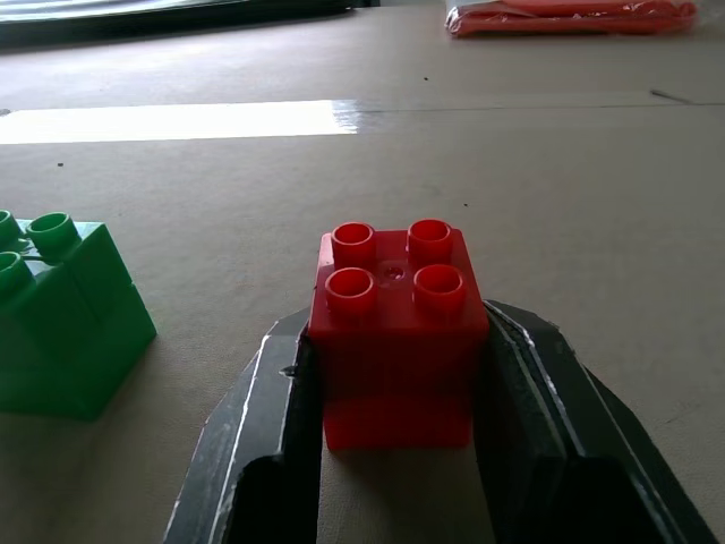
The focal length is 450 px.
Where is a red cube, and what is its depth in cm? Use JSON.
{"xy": [399, 329], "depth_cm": 7.4}
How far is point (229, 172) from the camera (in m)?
0.209
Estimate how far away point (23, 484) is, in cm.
9.5
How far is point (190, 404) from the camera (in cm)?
10.8
